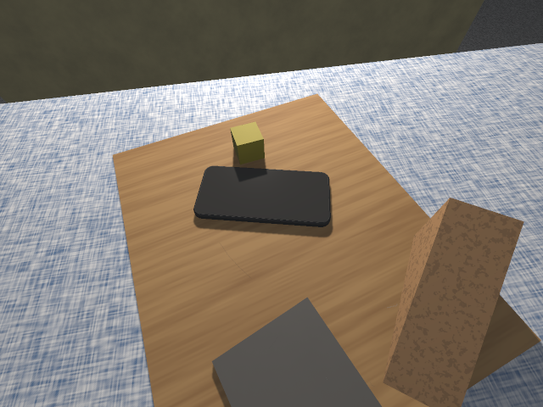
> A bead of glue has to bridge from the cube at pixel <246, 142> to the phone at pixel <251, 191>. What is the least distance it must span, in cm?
1.0 cm
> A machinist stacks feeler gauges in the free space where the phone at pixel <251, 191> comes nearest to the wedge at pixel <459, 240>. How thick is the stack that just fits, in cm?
8.1 cm
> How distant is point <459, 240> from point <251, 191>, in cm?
19.1 cm
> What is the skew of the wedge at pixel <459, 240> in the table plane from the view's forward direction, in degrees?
27 deg
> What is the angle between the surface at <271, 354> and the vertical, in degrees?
90 deg
